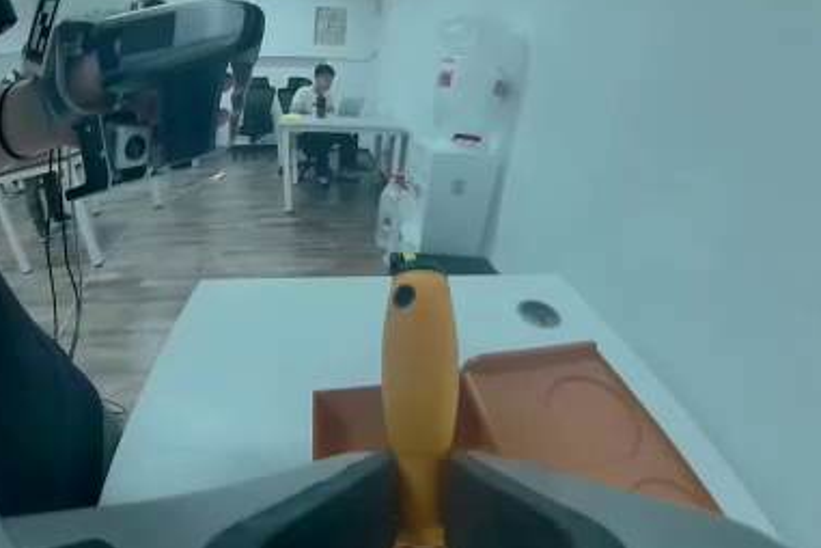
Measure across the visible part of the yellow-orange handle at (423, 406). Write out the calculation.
Actual size ≈ 2.4 cm
Endpoints: (384, 406), (455, 406)
Size in the image = 455 − 384 = 71 px
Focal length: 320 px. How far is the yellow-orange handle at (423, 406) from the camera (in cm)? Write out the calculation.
Distance = focal length × actual size ÷ size in the image = 320 × 2.4 ÷ 71 = 10.8 cm
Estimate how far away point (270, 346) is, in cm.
34.2
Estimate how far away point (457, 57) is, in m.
0.978
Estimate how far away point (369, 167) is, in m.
3.970
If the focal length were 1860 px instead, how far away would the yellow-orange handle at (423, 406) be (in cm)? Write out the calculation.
Distance = focal length × actual size ÷ size in the image = 1860 × 2.4 ÷ 71 = 62.9 cm
